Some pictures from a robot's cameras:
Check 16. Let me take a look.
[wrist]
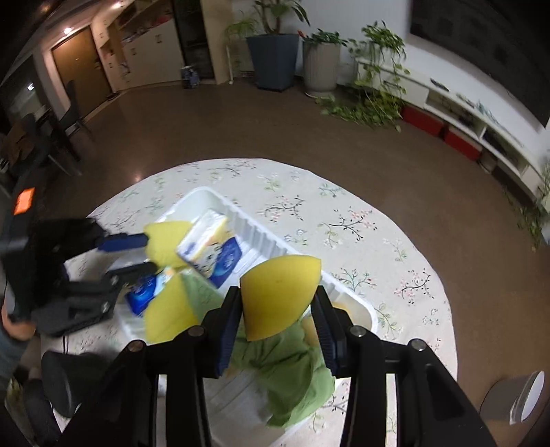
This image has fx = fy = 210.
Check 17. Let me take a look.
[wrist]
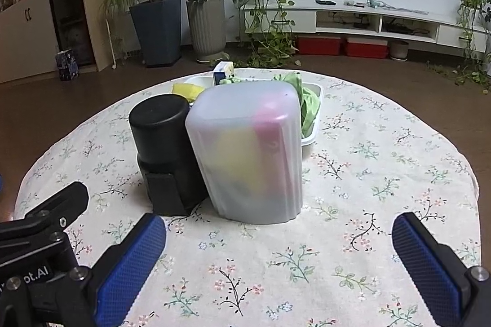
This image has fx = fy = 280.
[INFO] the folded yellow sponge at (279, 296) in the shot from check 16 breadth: 4.0 cm
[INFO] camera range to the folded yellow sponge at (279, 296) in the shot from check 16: 10.5 cm
